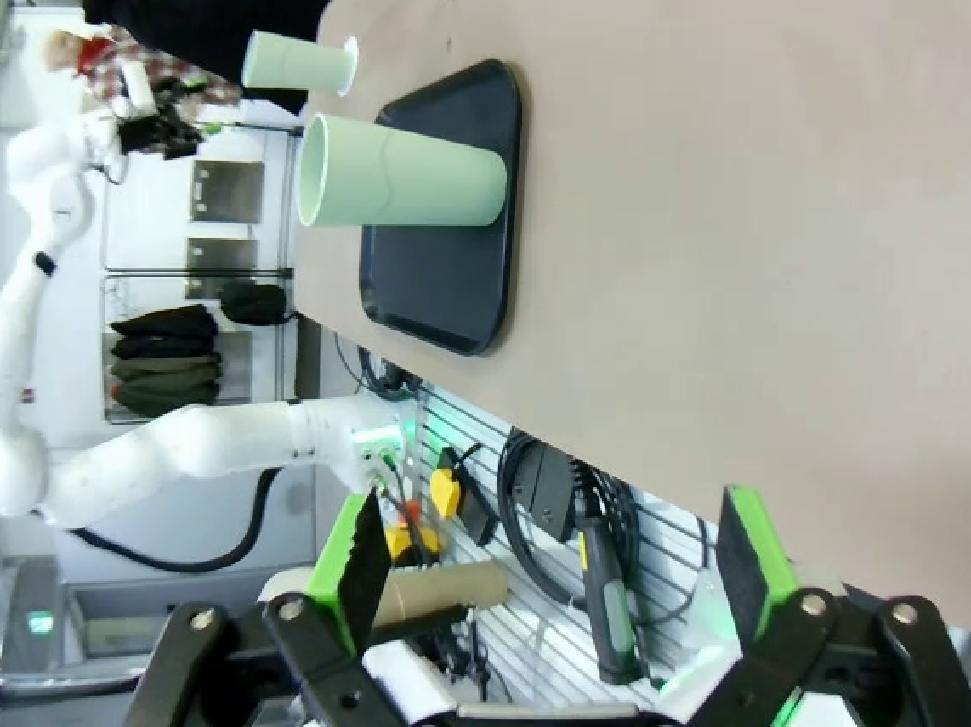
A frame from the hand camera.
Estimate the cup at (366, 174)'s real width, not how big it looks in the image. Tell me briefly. Approximately 7.3cm.
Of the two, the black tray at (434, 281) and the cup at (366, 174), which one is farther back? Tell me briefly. The black tray is the more distant one.
